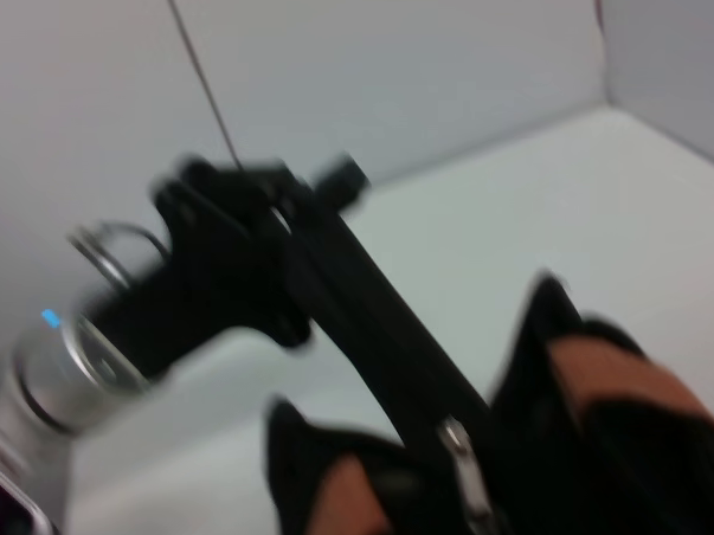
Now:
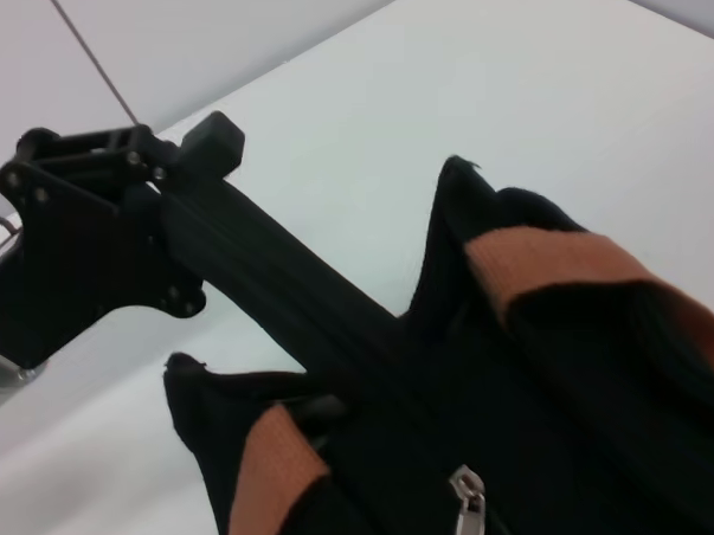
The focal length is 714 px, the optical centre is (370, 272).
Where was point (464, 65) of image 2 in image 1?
[563, 207]
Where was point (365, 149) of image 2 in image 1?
[459, 265]
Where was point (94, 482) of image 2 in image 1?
[160, 521]
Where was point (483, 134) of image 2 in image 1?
[572, 269]
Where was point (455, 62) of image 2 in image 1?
[554, 202]
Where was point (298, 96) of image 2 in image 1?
[405, 210]
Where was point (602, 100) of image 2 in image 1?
[691, 257]
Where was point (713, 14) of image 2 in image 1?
out of view
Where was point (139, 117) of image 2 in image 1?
hidden
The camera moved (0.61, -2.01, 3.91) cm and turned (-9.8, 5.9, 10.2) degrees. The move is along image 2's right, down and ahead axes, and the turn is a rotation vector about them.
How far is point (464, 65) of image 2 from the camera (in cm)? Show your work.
Same point in image 1: (563, 207)
Lens distortion: small
With the camera's turn undone = (563, 207) rotated by (9.8, -5.9, -10.2) degrees = (466, 56)
Parallax in y = 56 - 65 = -9 px, too small to triangulate
Depth by eye ~ 61.5 cm
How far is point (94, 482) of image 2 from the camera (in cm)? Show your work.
Same point in image 1: (160, 521)
Lens distortion: small
With the camera's turn undone = (160, 521) rotated by (9.8, -5.9, -10.2) degrees = (127, 435)
Parallax in y = 435 - 482 = -47 px
Pixels from centre = 435 - 272 = 163 px
Depth = (focal length * move down - pixels from centre * move ahead) / parallax = (714 * (-2.01) - 163 * 3.91) / (-47) = (-1435.14 - 637.33) / (-47) = -2072.47 / (-47) = 44.1 cm
